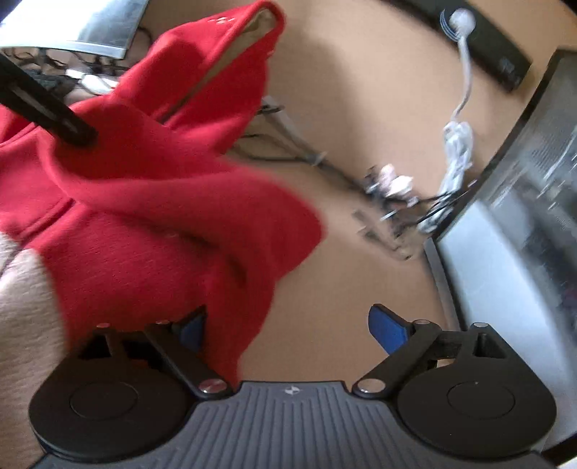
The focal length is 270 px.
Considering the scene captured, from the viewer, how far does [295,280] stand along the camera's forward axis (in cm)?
23.3

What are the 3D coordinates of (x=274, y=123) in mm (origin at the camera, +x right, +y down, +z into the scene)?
(-25, -175, 353)

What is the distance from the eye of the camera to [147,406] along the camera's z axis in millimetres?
45

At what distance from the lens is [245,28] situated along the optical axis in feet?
0.770

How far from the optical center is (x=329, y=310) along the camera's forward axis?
8.79 inches

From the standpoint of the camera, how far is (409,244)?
1.198 feet

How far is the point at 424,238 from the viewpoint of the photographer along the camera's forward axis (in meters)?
0.381

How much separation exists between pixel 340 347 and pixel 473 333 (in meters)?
0.133

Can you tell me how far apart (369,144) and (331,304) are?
0.259m

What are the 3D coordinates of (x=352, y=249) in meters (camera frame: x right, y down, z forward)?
(0.069, 0.002, 0.304)

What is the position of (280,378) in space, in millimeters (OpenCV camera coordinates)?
(-8, 84, 157)

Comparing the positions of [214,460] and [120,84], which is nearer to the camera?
[214,460]

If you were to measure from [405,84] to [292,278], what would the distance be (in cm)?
31.0

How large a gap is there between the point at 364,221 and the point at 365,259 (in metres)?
0.073

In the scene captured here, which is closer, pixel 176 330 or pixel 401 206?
pixel 176 330

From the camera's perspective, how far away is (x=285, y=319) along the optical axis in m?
0.197

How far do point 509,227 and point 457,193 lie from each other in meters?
0.098

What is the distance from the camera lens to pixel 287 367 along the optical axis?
165mm

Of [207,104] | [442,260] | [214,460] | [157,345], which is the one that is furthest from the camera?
[442,260]

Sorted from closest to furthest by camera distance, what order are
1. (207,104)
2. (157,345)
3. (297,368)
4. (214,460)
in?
(214,460) → (157,345) → (297,368) → (207,104)

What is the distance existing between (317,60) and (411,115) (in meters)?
0.158

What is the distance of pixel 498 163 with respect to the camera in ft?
0.845
